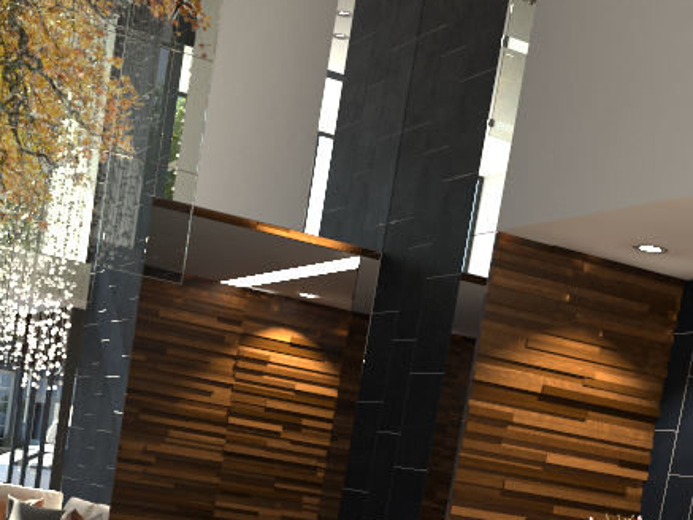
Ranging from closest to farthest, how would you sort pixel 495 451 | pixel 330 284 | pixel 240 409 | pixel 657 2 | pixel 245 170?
pixel 657 2, pixel 495 451, pixel 245 170, pixel 330 284, pixel 240 409

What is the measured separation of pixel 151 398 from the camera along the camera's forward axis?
11399 millimetres

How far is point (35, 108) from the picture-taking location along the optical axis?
729 centimetres

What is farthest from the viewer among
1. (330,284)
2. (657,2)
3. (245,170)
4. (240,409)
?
(240,409)

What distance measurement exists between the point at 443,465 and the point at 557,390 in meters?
0.77

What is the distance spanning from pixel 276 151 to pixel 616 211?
8.42 feet

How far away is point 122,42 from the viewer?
24.6ft

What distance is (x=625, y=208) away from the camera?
6.87m

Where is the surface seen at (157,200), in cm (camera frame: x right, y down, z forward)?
(-98, -29, 752)

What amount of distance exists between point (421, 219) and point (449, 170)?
1.17 feet

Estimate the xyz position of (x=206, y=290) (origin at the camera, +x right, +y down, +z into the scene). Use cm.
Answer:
(-115, 25, 1168)

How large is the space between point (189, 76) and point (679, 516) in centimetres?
359

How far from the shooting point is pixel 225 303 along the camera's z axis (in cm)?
1173

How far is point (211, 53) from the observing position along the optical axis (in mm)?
7713

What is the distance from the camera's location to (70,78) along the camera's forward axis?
7377 mm

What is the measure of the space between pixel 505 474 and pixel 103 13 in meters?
3.18

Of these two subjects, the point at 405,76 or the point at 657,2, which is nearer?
the point at 657,2

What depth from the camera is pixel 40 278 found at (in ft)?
26.7

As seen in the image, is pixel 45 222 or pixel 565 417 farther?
pixel 565 417

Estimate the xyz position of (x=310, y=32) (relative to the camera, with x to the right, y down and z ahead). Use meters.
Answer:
(-0.23, -1.29, 8.99)

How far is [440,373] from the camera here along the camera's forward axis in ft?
26.5

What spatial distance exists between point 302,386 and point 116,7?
505cm

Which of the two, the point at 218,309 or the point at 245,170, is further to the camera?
the point at 218,309
